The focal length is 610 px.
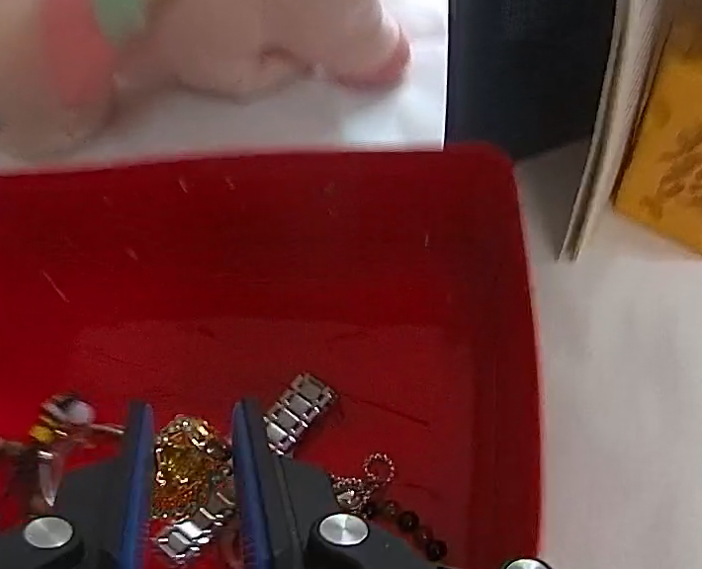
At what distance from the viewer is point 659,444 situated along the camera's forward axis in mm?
219

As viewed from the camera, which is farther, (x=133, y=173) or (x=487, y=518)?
(x=133, y=173)

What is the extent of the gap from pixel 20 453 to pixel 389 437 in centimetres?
15.6

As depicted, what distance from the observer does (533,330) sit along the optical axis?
0.175 m

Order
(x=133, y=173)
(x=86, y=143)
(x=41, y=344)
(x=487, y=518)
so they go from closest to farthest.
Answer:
1. (x=487, y=518)
2. (x=133, y=173)
3. (x=41, y=344)
4. (x=86, y=143)

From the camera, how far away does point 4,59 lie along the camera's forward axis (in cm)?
24.6

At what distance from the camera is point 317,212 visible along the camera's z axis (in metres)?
0.254

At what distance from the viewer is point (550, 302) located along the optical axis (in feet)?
0.836

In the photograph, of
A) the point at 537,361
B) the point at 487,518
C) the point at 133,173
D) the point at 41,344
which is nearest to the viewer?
the point at 537,361

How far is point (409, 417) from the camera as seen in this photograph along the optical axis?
0.236m

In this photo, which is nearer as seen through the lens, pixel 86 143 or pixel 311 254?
pixel 311 254

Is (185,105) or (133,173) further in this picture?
(185,105)

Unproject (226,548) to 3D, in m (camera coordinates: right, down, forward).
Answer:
(-0.042, 0.101, 0.212)

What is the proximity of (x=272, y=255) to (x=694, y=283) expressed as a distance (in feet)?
0.665

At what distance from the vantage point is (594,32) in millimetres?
238

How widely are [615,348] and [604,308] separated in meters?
0.019

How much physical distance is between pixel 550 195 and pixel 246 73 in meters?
0.172

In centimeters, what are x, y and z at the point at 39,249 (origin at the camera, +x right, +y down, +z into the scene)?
(-16.3, -1.8, 28.8)

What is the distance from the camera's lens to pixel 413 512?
0.213 m

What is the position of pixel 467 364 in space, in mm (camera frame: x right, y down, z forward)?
(48, 32, 245)

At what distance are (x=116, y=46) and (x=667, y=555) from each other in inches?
12.32

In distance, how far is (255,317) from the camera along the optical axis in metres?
0.265

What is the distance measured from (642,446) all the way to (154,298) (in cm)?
22.7
